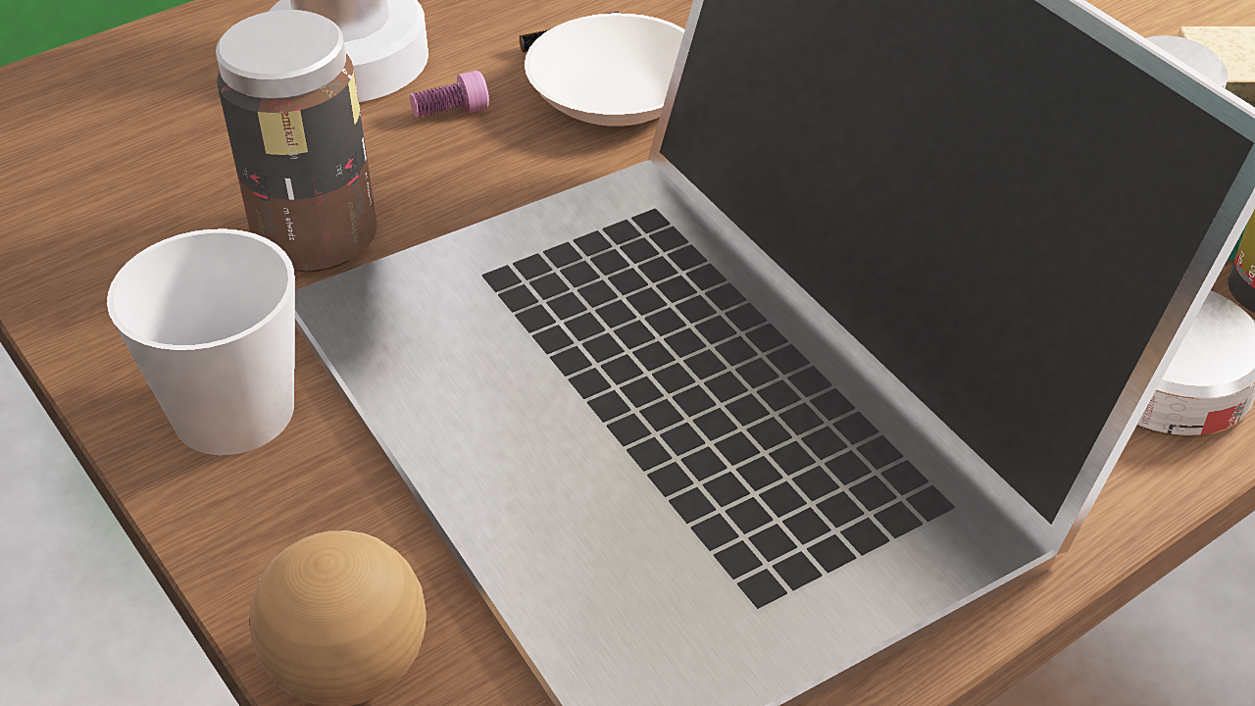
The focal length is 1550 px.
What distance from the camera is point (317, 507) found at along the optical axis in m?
0.739

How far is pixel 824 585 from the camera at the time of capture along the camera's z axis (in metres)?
0.687

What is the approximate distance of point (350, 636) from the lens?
612 mm

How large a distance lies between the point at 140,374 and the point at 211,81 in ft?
0.892

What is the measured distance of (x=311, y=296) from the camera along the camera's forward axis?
0.831m

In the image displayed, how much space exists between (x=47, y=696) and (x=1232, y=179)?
1.264 metres

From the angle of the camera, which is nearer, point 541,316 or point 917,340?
point 917,340

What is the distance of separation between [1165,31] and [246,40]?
1.997ft

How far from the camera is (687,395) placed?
0.773 metres

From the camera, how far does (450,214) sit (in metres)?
0.901

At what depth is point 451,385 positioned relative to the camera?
0.781 m

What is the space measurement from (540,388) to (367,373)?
0.090 m

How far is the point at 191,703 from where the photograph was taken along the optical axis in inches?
58.75

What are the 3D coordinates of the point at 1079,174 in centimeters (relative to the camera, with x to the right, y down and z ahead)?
(19.3, -7.6, 66.2)

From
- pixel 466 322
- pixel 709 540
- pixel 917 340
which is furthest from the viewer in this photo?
pixel 466 322

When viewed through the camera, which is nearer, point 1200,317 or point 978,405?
point 978,405

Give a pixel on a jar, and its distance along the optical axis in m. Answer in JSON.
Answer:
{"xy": [297, 136], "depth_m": 0.796}

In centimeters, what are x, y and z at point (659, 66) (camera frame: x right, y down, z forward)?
(2.1, -18.5, 99.9)

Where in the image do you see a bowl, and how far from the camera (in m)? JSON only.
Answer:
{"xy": [606, 67], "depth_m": 1.005}
